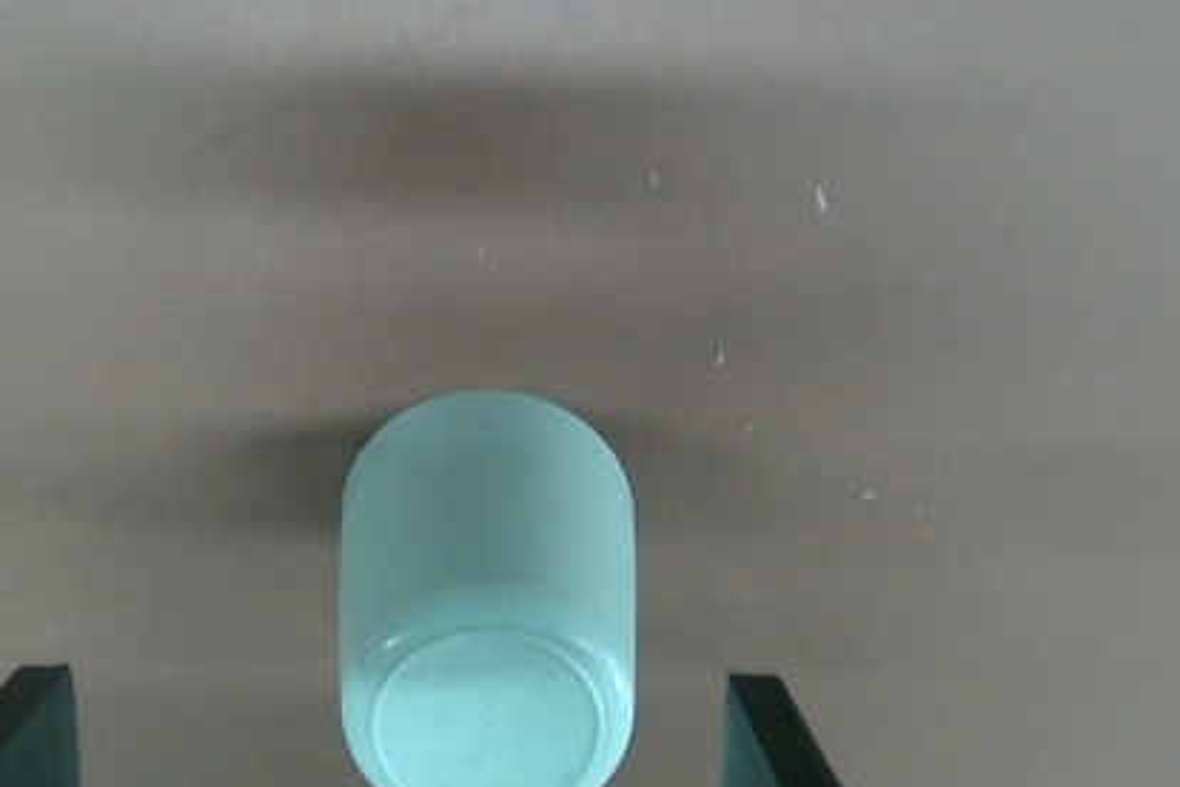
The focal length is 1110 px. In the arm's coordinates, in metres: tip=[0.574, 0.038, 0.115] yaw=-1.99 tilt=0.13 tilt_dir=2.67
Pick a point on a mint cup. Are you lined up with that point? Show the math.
Mint cup: at (488, 543)
Going straight down, the gripper lands at: (432, 511)
Offset right in the image ≈ 0.012 m
Offset up in the image ≈ -0.002 m
Image right, in the arm's axes = (cos(yaw), sin(yaw)) = (cos(-1.99), sin(-1.99)) = (-0.407, -0.913)
Image up, in the arm's axes = (-sin(yaw), cos(yaw)) = (0.913, -0.407)
Move = offset right · image right + offset up · image up = 0.012 · (-0.407, -0.913) + (-0.002) · (0.913, -0.407) = (-0.007, -0.010) m
Goal = tip + move = (0.574, 0.038) + (-0.007, -0.010) = (0.567, 0.028) m
Length of the move = √((-0.007)² + (-0.010)²) = 0.012 m
Lined up (within 0.02 m)? 0.012 < 0.02, so yes
